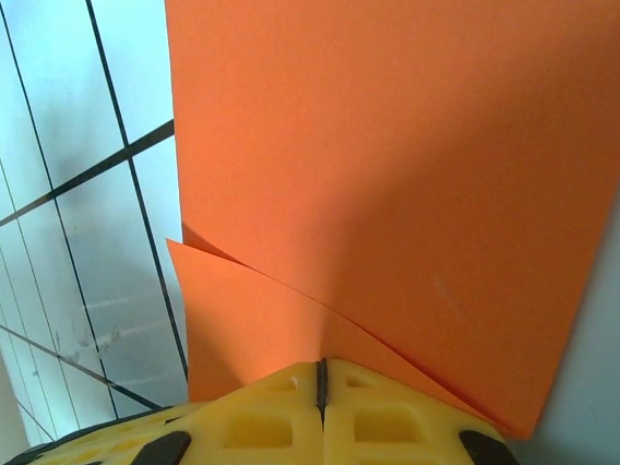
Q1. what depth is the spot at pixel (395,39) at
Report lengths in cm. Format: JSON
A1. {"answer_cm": 6.6}

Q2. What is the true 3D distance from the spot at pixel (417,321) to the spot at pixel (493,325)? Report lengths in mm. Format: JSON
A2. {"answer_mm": 13}

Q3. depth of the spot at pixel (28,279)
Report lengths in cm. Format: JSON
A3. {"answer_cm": 30.9}

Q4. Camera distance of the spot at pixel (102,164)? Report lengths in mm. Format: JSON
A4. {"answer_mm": 161}

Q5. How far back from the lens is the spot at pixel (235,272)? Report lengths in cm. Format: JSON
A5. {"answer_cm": 11.0}

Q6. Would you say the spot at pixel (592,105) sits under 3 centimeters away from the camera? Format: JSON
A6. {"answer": false}

